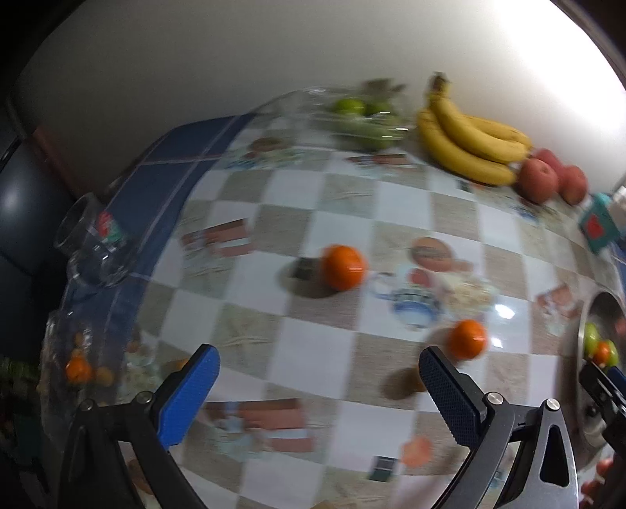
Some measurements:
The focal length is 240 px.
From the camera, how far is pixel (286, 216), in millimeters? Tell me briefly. Around 265 mm.
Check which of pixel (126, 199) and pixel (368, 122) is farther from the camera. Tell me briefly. Pixel (126, 199).
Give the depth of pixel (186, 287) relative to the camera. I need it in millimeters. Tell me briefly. About 240 mm from the camera.
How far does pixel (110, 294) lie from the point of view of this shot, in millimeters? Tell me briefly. About 246 mm.
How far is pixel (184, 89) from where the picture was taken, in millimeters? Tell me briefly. Approximately 356 mm.
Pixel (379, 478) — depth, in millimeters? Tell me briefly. About 144 mm.
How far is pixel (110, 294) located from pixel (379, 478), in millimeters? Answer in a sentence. It comes to 386 mm.
